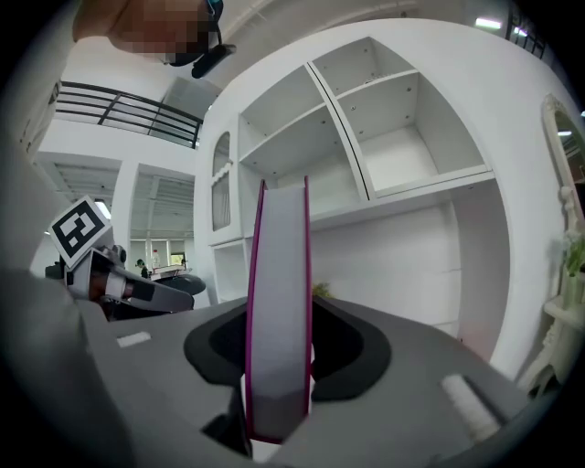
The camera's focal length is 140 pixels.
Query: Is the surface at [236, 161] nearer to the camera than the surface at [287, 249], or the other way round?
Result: the surface at [287, 249]
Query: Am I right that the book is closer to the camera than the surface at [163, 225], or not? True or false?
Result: true
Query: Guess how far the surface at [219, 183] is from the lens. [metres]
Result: about 0.60 m
